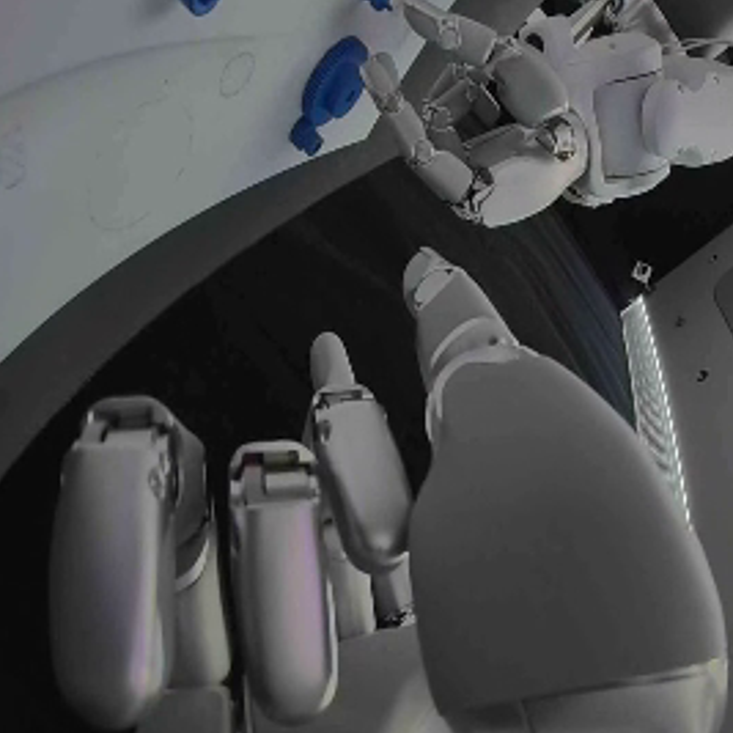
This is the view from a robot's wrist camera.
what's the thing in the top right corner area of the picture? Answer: it's a pale robotic hand with jointed fingers.
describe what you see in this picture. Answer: a close-up of a grey robot hand's fingers and thumb, with another robot hand reaching near some blue plastic parts on a white surface.
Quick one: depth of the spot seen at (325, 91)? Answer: Approx. 240 millimeters
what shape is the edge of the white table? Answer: the table's edge is curved.
